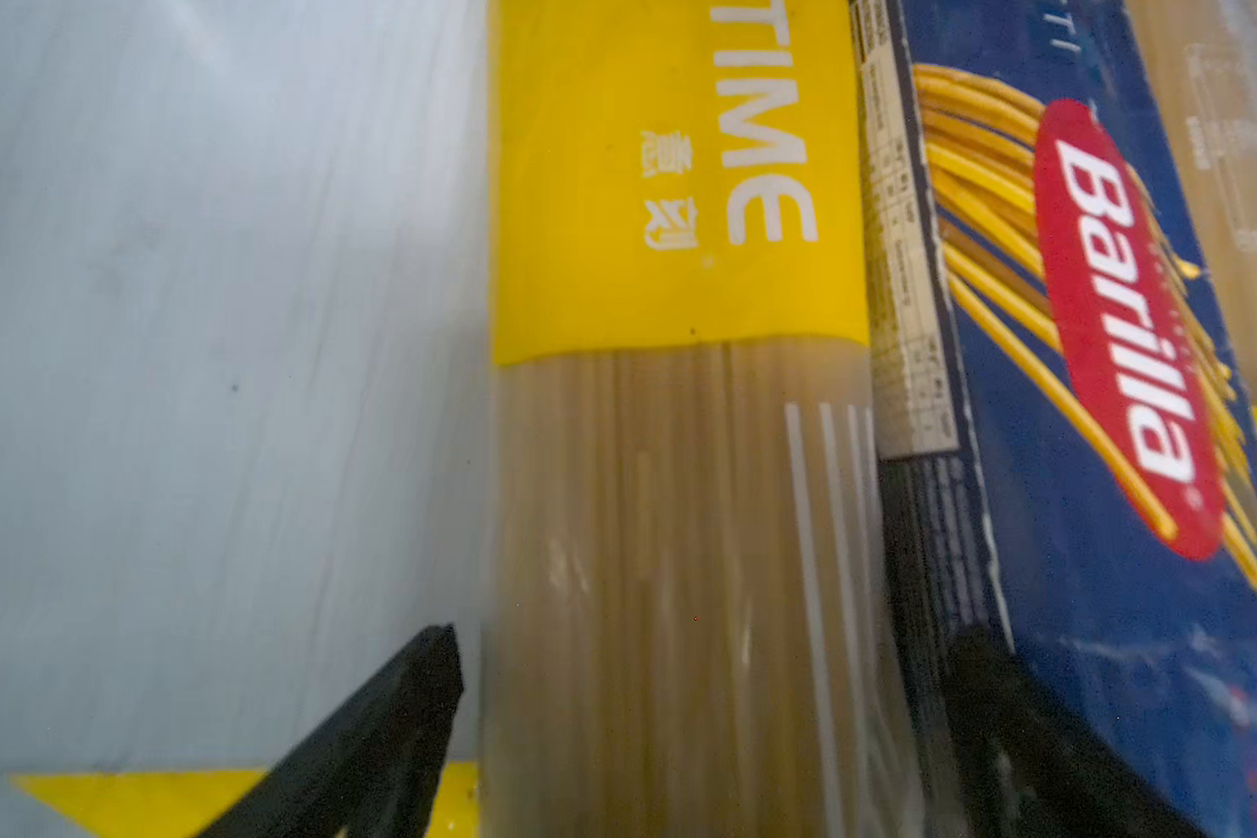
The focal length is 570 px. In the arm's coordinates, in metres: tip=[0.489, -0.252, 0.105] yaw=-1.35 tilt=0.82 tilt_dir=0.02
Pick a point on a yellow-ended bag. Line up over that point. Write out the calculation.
Yellow-ended bag: at (675, 175)
Spot straight below the gripper: (703, 665)
Offset right in the image: about -0.009 m
Offset up in the image: about 0.076 m
Image right, in the arm's axes = (cos(yaw), sin(yaw)) = (cos(-1.35), sin(-1.35)) = (0.219, -0.976)
Image up, in the arm's axes = (-sin(yaw), cos(yaw)) = (0.976, 0.219)
Move = offset right * image right + offset up * image up = -0.009 * (0.219, -0.976) + 0.076 * (0.976, 0.219) = (0.072, 0.025) m
Goal = tip + move = (0.489, -0.252) + (0.072, 0.025) = (0.561, -0.227) m
Distance to move = sqrt(0.072^2 + 0.025^2) = 0.076 m
Lined up before the move (within 0.02 m)? 0.076 >= 0.02, so no
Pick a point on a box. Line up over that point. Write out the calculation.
Box: at (1099, 349)
Spot straight below the gripper: (703, 665)
Offset right in the image: about 0.067 m
Offset up in the image: about 0.047 m
Image right, in the arm's axes = (cos(yaw), sin(yaw)) = (cos(-1.35), sin(-1.35)) = (0.219, -0.976)
Image up, in the arm's axes = (-sin(yaw), cos(yaw)) = (0.976, 0.219)
Move = offset right * image right + offset up * image up = 0.067 * (0.219, -0.976) + 0.047 * (0.976, 0.219) = (0.061, -0.055) m
Goal = tip + move = (0.489, -0.252) + (0.061, -0.055) = (0.550, -0.307) m
Distance to move = sqrt(0.061^2 + (-0.055)^2) = 0.082 m
Lined up before the move (within 0.02 m)? 0.082 >= 0.02, so no
